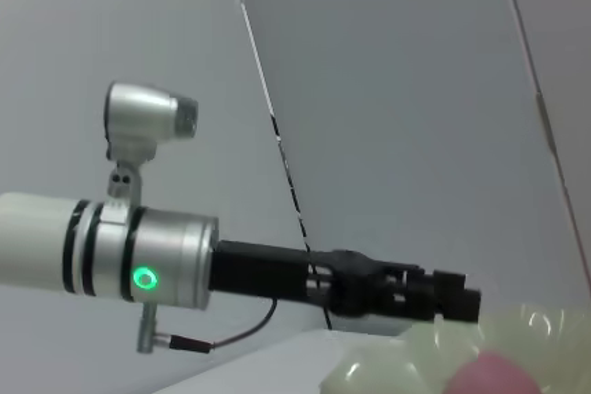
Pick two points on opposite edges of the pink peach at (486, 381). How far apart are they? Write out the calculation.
Physical size ≈ 5.2 cm
Opposite edges: (447, 385), (532, 378)
Size in pixels = √((532 − 447)² + (385 − 378)²) = 85 px
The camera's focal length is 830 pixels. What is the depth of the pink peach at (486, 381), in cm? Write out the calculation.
Depth = focal length × physical size ÷ size in pixels = 830 × 5.2 ÷ 85 = 50.8 cm
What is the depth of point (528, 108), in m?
0.65
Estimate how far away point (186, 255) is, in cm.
48.2
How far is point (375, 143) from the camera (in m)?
0.83
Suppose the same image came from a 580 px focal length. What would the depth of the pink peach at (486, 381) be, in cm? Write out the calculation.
Depth = focal length × physical size ÷ size in pixels = 580 × 5.2 ÷ 85 = 35.5 cm
